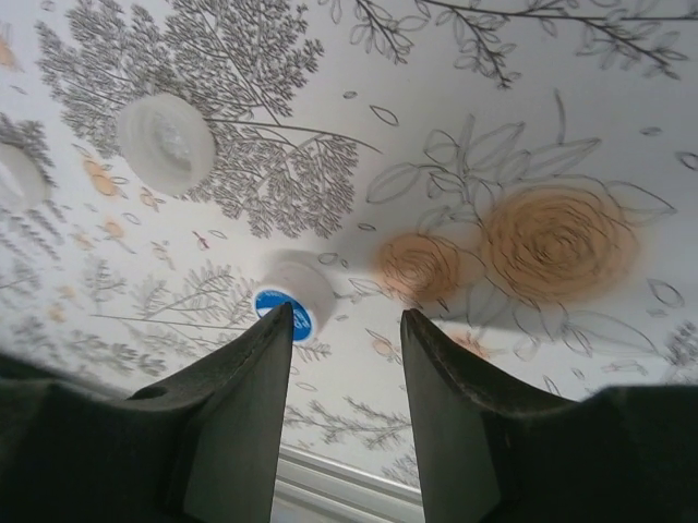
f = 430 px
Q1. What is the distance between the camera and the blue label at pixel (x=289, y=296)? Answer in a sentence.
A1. From where the picture was taken, the blue label at pixel (x=289, y=296) is about 157 millimeters away.

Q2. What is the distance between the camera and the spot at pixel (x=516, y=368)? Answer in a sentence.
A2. From where the picture was taken, the spot at pixel (x=516, y=368) is about 148 millimeters away.

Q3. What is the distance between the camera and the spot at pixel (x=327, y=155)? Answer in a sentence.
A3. From where the picture was taken, the spot at pixel (x=327, y=155) is about 132 millimeters away.

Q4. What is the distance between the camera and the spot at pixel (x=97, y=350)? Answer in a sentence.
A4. From where the picture was taken, the spot at pixel (x=97, y=350) is about 288 millimeters away.

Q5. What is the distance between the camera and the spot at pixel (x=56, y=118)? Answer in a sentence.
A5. From where the picture was taken, the spot at pixel (x=56, y=118) is about 174 millimeters away.

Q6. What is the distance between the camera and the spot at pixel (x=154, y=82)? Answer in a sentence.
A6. From where the picture was taken, the spot at pixel (x=154, y=82) is about 143 millimeters away.

